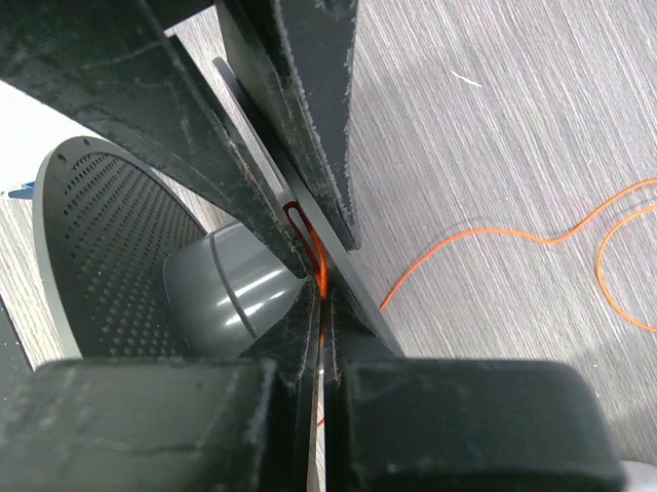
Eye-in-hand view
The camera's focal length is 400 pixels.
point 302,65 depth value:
7.0 centimeters.
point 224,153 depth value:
7.6 centimeters.
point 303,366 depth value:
7.5 centimeters.
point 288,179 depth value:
10.3 centimeters.
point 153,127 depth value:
6.4 centimeters.
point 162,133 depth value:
6.6 centimeters.
